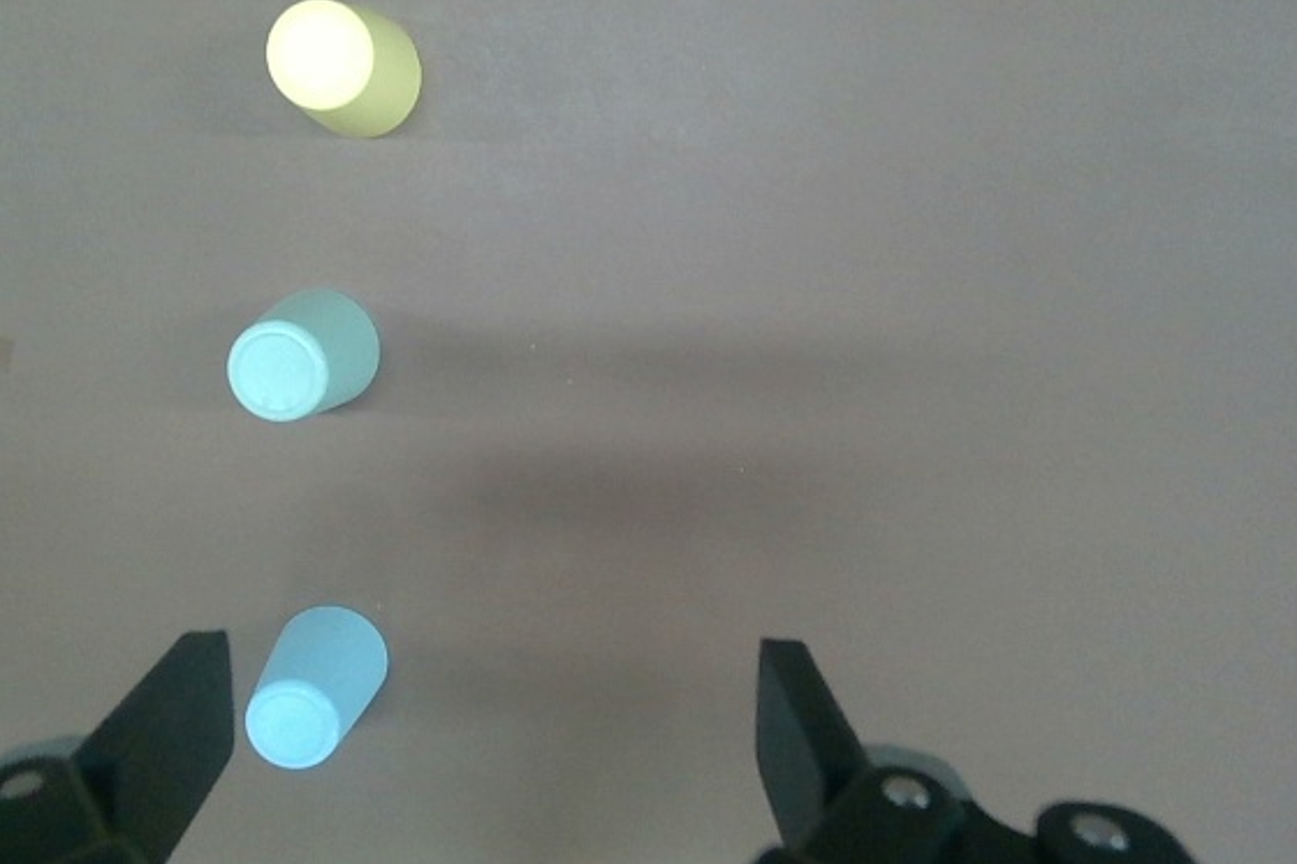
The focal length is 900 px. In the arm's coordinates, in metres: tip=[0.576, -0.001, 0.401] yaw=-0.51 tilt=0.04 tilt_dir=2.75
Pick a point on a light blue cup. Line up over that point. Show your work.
Light blue cup: at (320, 677)
Spot straight below the gripper: (565, 349)
Error right in the picture ≈ -0.144 m
Error up in the picture ≈ -0.184 m
Picture right, in the arm's axes = (cos(yaw), sin(yaw)) = (cos(-0.51), sin(-0.51)) = (0.873, -0.488)
Picture up, in the arm's axes = (-sin(yaw), cos(yaw)) = (0.488, 0.873)
Move = error right × picture right + error up × picture up = -0.144 × (0.873, -0.488) + (-0.184) × (0.488, 0.873) = (-0.216, -0.090) m
New position = tip + move = (0.576, -0.001) + (-0.216, -0.090) = (0.360, -0.091) m
Distance to move = √((-0.216)² + (-0.090)²) = 0.234 m
Lined up before moving (within 0.02 m)? 0.234 ≥ 0.02, so no
